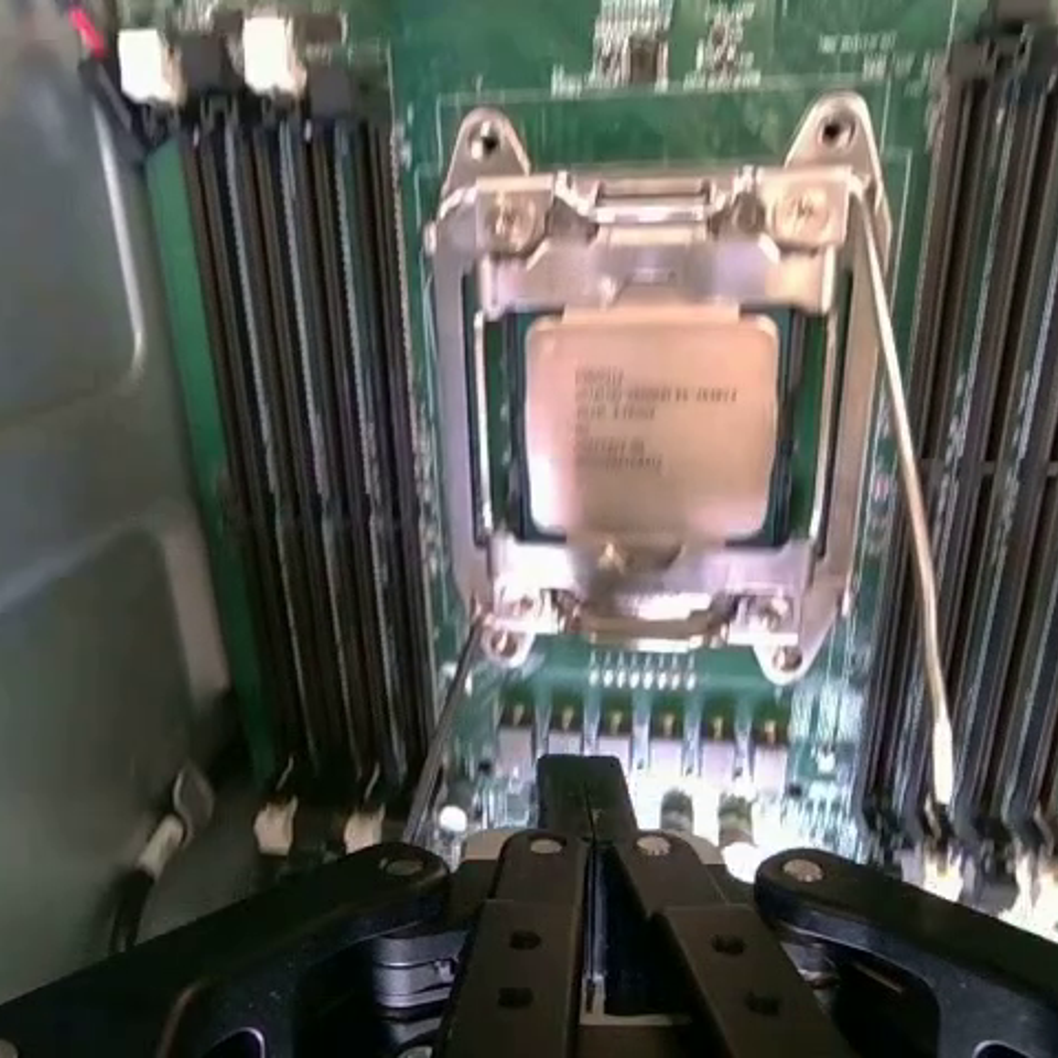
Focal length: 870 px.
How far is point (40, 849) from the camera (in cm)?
14.5
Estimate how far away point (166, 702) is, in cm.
18.0
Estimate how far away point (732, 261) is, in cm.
13.8
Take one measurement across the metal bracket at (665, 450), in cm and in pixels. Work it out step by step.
True size ~ 8.5 cm
Edges: (655, 170), (673, 646)
Apparent size = sqrt((673 - 655)**2 + (646 - 170)**2) = 476 px
